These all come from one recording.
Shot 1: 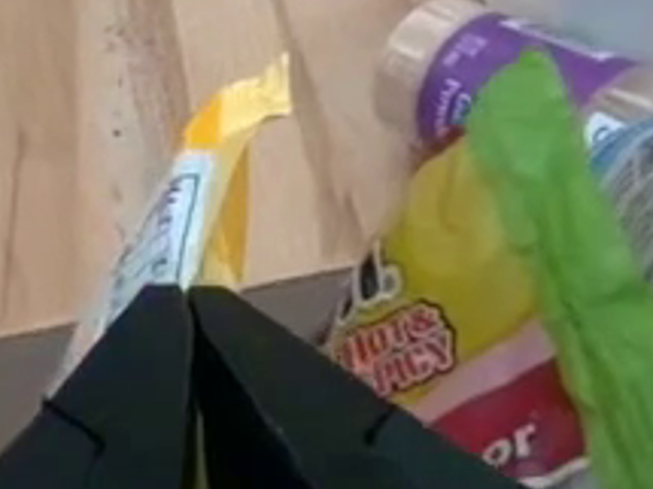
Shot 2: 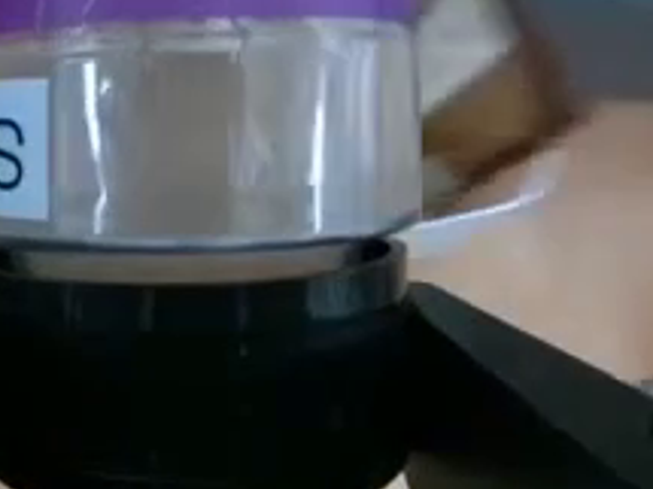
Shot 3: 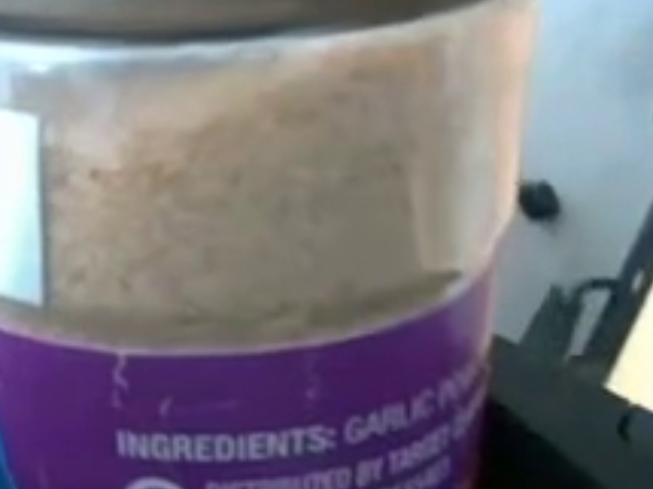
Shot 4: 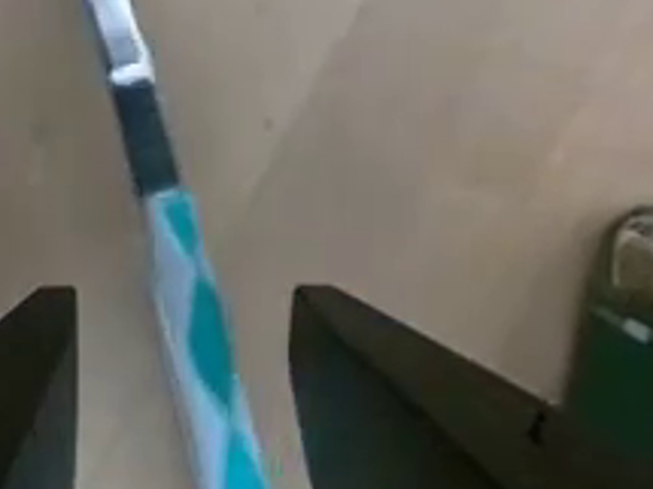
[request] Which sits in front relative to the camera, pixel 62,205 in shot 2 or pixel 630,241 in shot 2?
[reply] Pixel 62,205 in shot 2
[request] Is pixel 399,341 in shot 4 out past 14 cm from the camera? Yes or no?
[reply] No
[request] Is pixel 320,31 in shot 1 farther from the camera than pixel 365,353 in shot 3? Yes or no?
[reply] Yes
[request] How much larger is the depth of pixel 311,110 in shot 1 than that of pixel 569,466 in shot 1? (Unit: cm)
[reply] 23.8 cm
